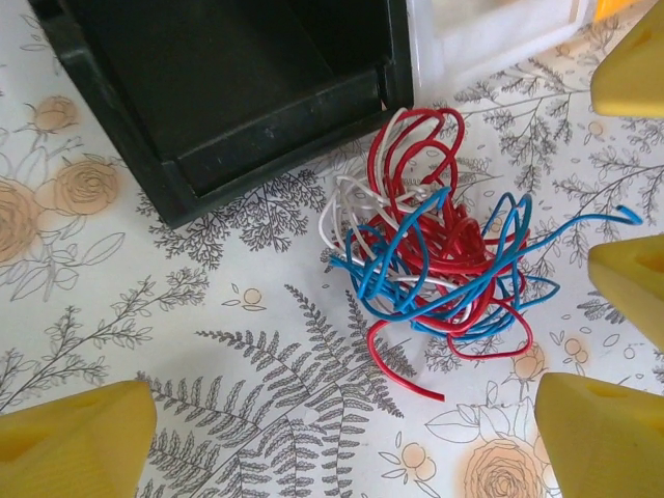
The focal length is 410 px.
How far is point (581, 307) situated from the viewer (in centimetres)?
20.7

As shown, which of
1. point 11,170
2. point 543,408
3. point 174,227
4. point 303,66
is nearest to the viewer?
point 543,408

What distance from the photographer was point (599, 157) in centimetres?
23.3

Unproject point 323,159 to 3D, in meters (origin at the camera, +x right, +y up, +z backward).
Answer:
(-0.006, 0.045, -0.203)

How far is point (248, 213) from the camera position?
19.1 cm

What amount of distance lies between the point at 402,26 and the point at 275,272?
0.12 meters

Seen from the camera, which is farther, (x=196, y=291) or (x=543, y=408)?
(x=196, y=291)

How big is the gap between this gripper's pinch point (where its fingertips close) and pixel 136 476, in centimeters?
4.9

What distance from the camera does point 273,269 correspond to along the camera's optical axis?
0.610 ft

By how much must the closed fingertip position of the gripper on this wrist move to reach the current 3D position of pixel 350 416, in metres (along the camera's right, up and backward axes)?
(0.005, -0.038, -0.082)

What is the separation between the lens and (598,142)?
0.23 metres

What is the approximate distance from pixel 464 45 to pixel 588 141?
10.6 centimetres

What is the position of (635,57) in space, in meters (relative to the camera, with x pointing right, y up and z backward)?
(0.079, 0.051, -0.106)

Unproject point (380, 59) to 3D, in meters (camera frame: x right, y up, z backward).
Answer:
(0.019, 0.080, -0.169)

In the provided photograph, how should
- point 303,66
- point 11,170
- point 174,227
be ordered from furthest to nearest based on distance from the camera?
1. point 303,66
2. point 11,170
3. point 174,227

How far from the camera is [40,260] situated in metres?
0.17

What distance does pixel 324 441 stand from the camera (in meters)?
0.17

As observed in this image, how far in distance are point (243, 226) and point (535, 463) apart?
17.3cm

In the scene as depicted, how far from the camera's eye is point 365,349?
184 mm

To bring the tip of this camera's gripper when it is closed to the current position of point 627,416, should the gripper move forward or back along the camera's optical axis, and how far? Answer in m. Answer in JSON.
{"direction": "back", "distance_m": 0.025}

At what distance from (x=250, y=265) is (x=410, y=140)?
10.6 cm

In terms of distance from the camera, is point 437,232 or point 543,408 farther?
point 437,232

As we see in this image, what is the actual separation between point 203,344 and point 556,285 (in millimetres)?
175

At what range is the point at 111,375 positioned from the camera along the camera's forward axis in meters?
0.17

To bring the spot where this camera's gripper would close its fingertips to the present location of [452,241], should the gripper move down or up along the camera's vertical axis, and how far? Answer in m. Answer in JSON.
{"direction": "up", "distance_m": 0.038}

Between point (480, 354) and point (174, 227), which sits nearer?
point (174, 227)

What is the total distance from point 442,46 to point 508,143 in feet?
0.24
